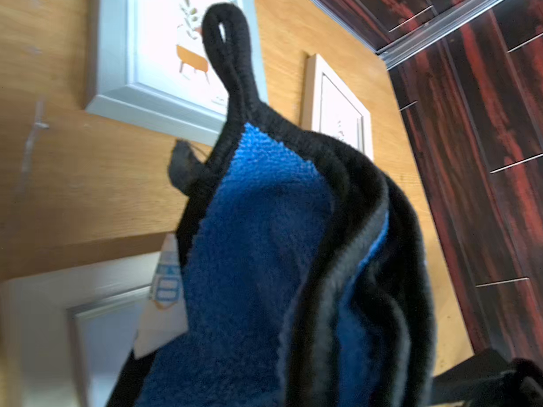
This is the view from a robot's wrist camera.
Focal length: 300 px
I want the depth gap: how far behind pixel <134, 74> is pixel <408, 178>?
38.5 centimeters more distance.
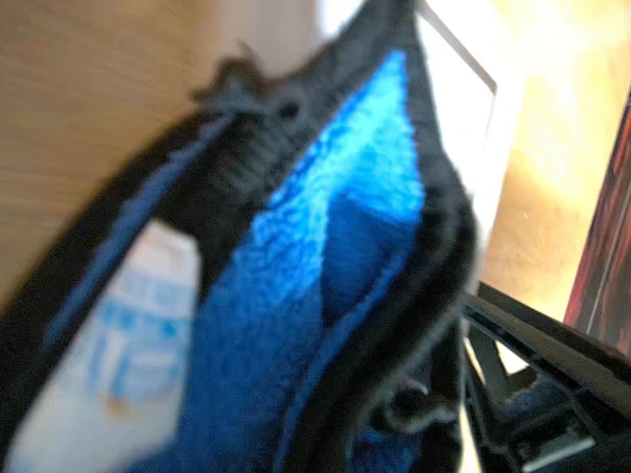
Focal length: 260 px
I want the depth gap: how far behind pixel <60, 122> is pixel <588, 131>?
25.1 centimeters more distance.
